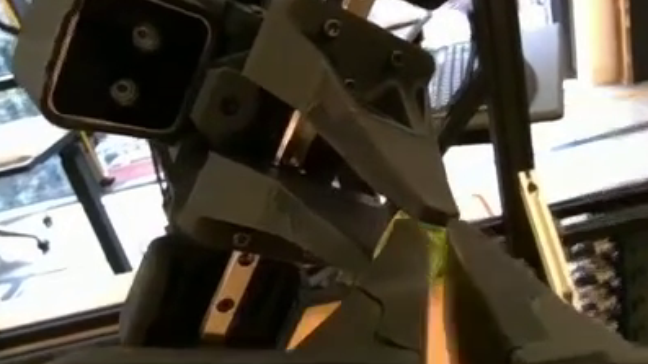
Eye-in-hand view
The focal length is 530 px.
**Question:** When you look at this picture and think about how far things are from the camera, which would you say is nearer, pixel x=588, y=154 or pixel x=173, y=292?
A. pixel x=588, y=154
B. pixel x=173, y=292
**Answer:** B. pixel x=173, y=292

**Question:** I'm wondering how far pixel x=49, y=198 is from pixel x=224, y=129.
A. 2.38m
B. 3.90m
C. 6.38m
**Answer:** B. 3.90m

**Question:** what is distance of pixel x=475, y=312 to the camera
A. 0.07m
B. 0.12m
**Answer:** A. 0.07m

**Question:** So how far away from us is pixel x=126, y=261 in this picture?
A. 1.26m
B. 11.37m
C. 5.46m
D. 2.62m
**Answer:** D. 2.62m

